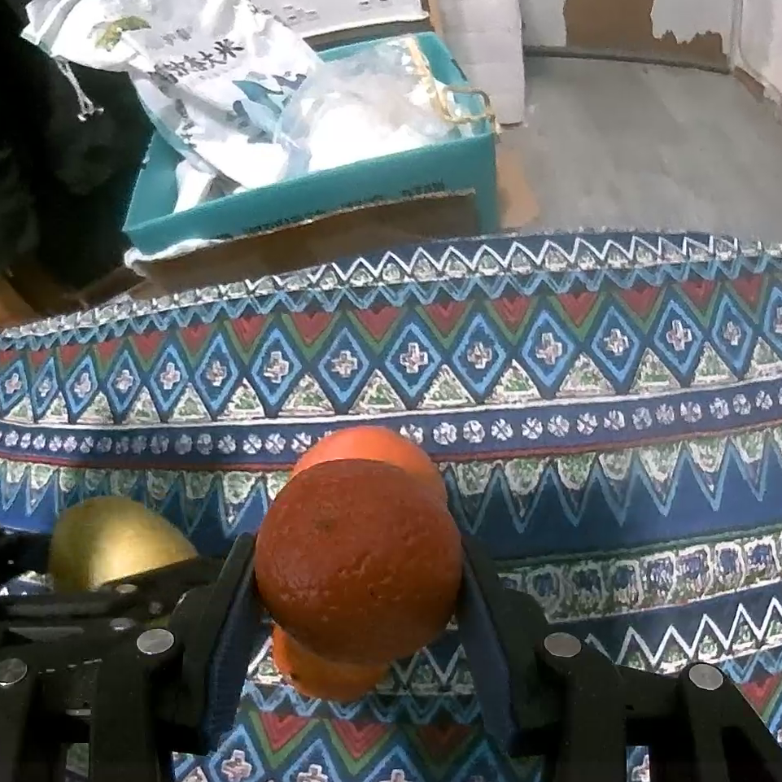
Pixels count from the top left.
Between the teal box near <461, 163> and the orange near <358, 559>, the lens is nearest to the orange.
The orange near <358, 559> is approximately 4.2 centimeters in width.
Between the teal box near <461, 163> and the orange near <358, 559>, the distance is 39.3 centimeters.
